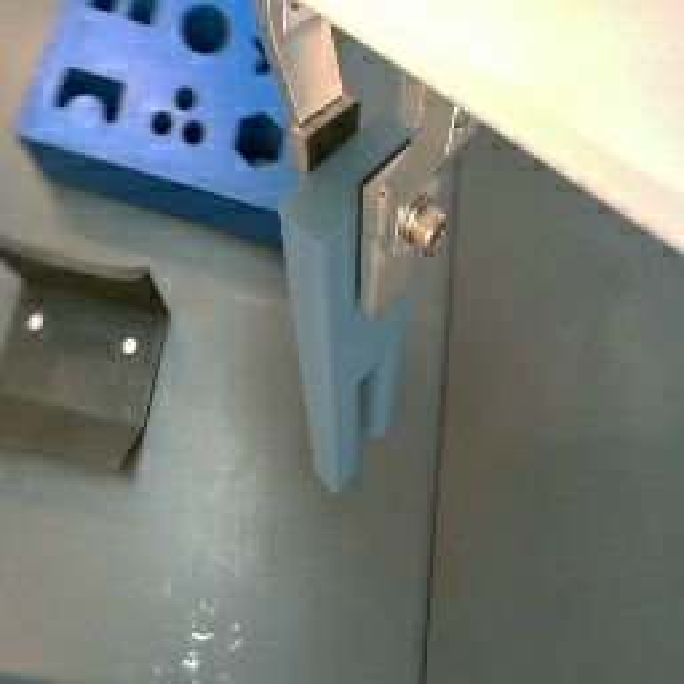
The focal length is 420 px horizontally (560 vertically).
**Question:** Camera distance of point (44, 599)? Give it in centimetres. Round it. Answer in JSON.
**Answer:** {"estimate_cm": 30}

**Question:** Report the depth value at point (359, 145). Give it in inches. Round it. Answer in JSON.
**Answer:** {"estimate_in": 5}

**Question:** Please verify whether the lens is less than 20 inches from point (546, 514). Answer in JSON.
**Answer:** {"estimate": true}

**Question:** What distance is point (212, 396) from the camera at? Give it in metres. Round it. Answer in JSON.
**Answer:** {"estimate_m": 0.35}

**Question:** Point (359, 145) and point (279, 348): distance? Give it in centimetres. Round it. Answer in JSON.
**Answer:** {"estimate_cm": 24}

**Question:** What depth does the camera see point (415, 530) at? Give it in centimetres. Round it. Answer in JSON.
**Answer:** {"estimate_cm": 35}

